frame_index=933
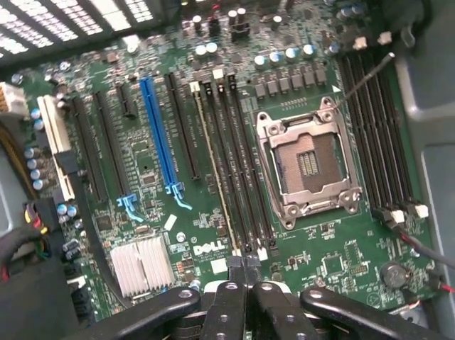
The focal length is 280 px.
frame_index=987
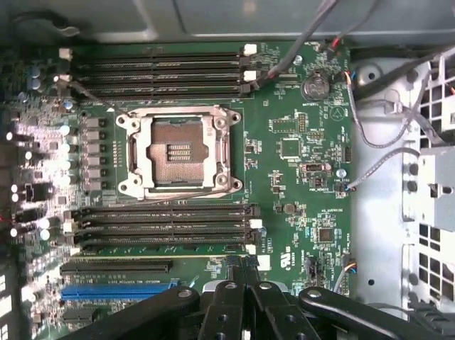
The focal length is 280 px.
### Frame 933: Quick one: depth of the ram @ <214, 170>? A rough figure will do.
0.24 m

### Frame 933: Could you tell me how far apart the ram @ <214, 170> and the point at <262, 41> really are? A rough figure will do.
0.12 m

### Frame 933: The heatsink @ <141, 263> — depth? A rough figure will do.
0.24 m

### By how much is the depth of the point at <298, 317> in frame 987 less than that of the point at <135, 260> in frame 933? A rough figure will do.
0.15 m

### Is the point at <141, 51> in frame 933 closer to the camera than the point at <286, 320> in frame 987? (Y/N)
N

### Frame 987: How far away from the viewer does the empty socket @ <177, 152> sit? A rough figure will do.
0.23 m

